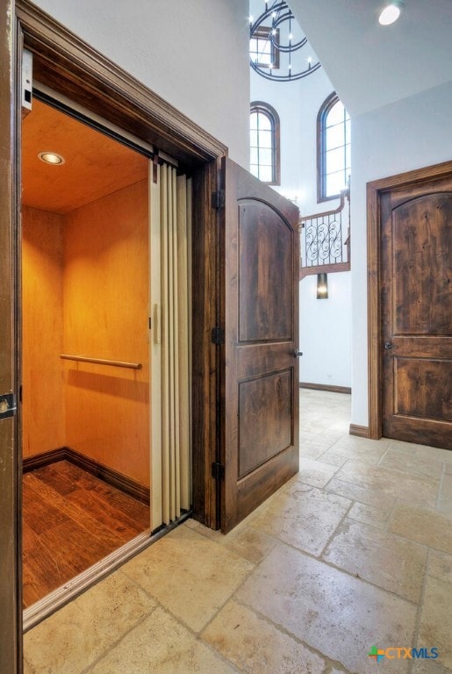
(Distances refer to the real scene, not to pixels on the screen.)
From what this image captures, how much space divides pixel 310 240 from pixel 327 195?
101cm

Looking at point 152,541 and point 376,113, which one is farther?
point 376,113

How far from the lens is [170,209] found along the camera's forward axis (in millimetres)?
1801

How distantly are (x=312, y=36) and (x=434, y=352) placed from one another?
2.88m

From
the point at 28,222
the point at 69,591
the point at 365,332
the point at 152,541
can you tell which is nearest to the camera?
the point at 69,591

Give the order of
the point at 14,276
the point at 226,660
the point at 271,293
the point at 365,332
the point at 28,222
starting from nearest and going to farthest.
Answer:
the point at 14,276, the point at 226,660, the point at 271,293, the point at 28,222, the point at 365,332

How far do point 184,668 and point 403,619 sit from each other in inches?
33.7

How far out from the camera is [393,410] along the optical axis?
3.18 m

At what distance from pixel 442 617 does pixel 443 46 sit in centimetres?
370

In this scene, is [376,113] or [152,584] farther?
[376,113]

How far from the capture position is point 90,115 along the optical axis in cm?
134

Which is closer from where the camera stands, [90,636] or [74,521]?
[90,636]

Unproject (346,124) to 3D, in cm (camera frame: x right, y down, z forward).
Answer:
(237, -419, 616)

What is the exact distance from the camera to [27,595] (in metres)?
1.40

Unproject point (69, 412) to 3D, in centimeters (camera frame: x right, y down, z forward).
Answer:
(-144, 70, 288)

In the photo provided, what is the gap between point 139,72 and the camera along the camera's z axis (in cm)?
137

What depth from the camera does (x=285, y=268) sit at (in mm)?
2273

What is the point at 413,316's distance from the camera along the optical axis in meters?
3.04

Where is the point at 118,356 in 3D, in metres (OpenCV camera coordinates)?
(-0.82, 0.15, 2.39)

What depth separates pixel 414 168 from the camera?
9.64 feet

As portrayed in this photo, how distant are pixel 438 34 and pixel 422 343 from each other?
8.02ft

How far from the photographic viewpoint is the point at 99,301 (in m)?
2.54

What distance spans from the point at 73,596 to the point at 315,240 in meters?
6.13
